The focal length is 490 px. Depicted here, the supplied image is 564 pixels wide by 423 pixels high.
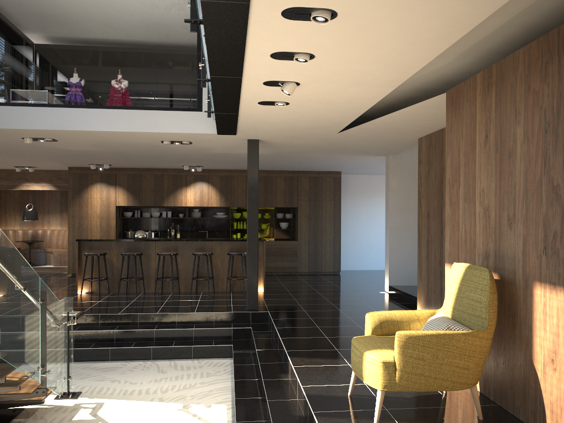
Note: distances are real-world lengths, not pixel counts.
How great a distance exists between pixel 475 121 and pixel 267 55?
1871 mm

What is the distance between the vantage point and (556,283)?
3150 millimetres

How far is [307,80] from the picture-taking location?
4.39 meters

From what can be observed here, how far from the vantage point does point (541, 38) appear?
3.31 meters

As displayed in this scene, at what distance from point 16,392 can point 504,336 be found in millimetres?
4317

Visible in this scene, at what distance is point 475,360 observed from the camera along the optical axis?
341 cm

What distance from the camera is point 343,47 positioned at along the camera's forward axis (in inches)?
139

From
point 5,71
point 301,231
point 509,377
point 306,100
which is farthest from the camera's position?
point 5,71

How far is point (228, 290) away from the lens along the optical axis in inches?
380

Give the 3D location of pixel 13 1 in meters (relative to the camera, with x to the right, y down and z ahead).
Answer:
(-14.94, -12.07, 27.18)

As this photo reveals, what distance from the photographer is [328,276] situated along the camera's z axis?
12288mm

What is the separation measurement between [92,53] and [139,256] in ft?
79.2

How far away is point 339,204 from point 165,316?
6594mm

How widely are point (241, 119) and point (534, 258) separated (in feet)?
12.7

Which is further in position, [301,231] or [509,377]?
[301,231]

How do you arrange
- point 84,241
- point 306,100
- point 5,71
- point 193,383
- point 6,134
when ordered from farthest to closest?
point 5,71, point 84,241, point 6,134, point 193,383, point 306,100

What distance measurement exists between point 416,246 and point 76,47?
88.1 ft

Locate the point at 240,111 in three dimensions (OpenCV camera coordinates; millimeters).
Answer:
(-479, -1245, 5701)

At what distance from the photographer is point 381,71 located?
4119 mm

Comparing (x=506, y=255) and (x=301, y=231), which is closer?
(x=506, y=255)

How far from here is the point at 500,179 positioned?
3799 mm

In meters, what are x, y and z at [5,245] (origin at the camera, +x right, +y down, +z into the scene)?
(-2.26, 0.22, 4.00)

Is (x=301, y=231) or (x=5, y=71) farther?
(x=5, y=71)
